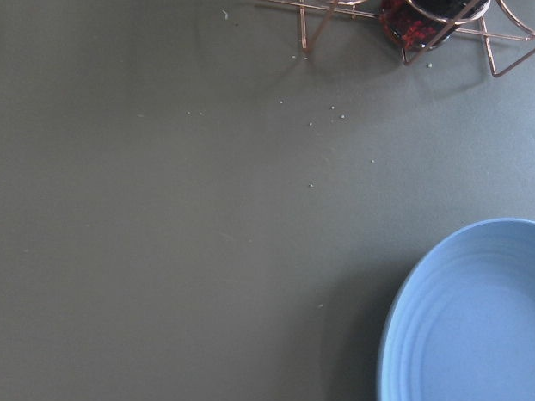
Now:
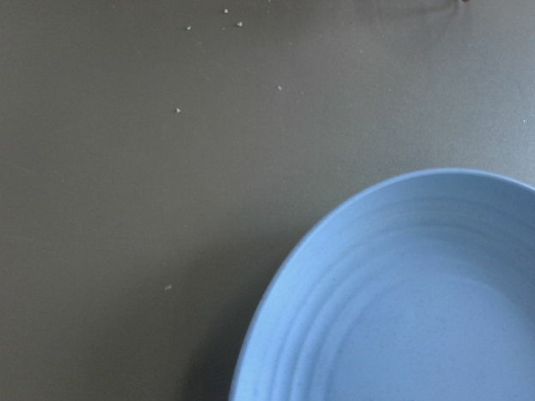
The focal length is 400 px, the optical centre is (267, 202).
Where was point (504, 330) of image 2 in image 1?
[529, 321]
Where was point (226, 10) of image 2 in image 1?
[333, 107]
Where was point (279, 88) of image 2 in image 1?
[373, 162]
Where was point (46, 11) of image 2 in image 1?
[221, 122]
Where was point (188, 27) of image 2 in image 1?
[310, 123]
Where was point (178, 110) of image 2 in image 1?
[311, 185]
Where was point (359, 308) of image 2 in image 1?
[437, 312]
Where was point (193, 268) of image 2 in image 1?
[334, 292]
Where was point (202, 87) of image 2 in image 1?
[324, 167]
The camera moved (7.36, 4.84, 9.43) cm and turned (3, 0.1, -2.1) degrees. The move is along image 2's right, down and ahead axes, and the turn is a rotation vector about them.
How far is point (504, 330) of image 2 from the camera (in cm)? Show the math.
Same point in image 1: (529, 321)
Lens distortion: small
Corrected for the turn = (529, 321) rotated by (-3, -0.1, 2.1) degrees = (528, 354)
Parallax in x = 528 − 504 = 24 px
Pixels from centre = 528 − 267 = 261 px
Depth = (focal length × move right − pixels from centre × move ahead) ÷ parallax = (400 × 7.36 − 261 × 9.43) ÷ 24 = (2944 − 2461.23) ÷ 24 = 482.77 ÷ 24 = 20.1 cm
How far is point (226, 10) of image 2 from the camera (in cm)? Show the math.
Same point in image 1: (333, 107)
Lens distortion: small
Corrected for the turn = (333, 107) rotated by (-3, -0.1, 2.1) degrees = (335, 131)
Parallax in y = 131 − 10 = 121 px
Pixels from centre = 131 − 202 = -71 px
Depth = (focal length × move down − pixels from centre × move ahead) ÷ parallax = (400 × 4.84 − (-71) × 9.43) ÷ 121 = (1936 − (-669.53)) ÷ 121 = 2605.53 ÷ 121 = 21.5 cm
